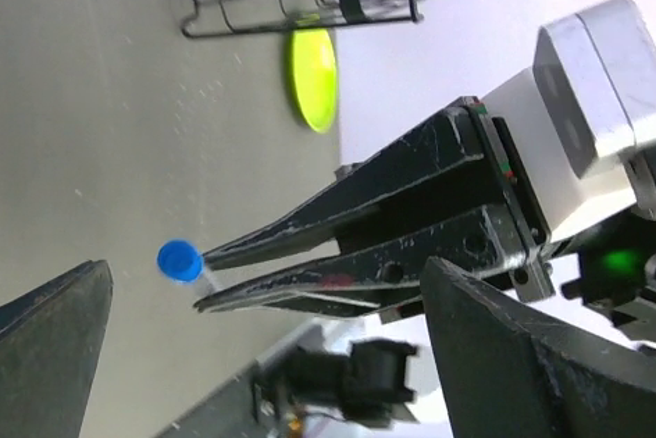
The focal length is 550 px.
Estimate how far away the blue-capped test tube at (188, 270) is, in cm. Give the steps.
True span ≈ 1.1 cm
Opposite edges: (178, 281), (202, 256)
Span in pixels = √((202 − 178)² + (281 − 256)²) = 35 px
Depth = focal length × true span ÷ span in pixels = 550 × 1.1 ÷ 35 = 17.3 cm
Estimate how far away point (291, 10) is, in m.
0.657
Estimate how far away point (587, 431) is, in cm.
7.1
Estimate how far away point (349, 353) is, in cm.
60.2
